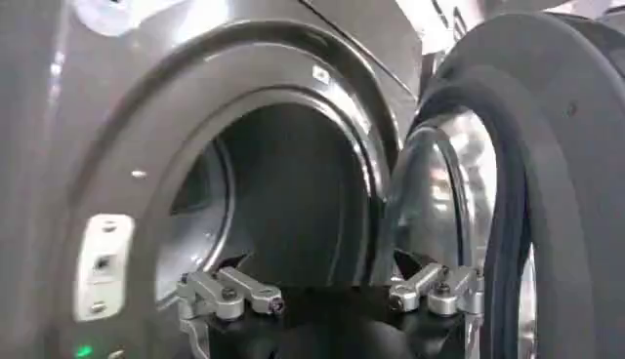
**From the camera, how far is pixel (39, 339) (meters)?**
0.220 meters or so.

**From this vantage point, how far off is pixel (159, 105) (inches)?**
Close to 10.9 inches.

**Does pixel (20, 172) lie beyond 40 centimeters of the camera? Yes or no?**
no

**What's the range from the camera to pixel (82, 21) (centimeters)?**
Roughly 22.5 centimeters.

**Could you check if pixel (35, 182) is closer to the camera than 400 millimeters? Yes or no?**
yes

